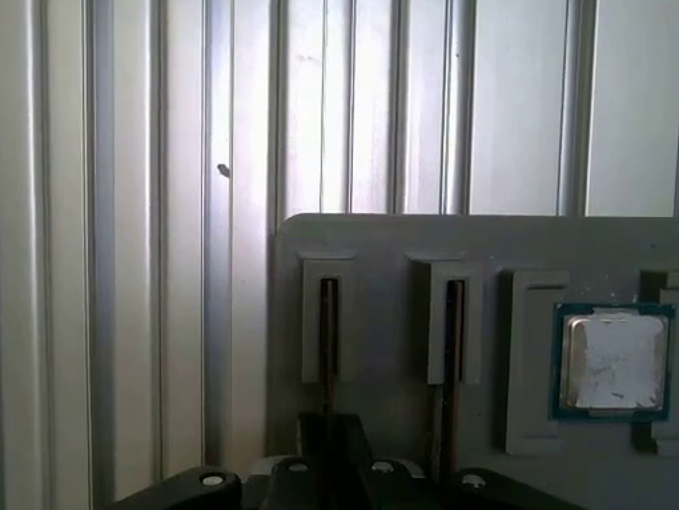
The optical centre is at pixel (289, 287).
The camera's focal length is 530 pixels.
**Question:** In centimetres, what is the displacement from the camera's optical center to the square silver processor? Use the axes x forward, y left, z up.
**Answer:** (15.9, -9.9, -1.9)

